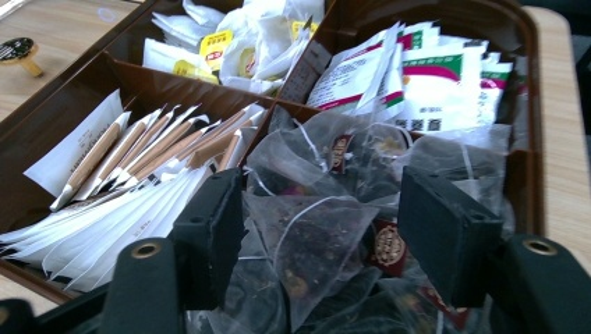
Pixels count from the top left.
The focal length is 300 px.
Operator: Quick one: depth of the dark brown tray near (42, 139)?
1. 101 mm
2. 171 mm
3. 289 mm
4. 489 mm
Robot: 2.
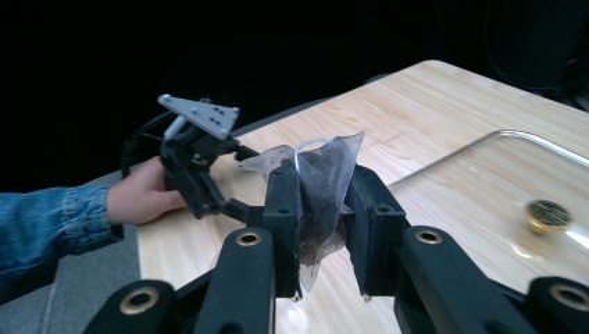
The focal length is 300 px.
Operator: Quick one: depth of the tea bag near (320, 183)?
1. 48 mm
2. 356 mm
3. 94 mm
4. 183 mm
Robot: 3.
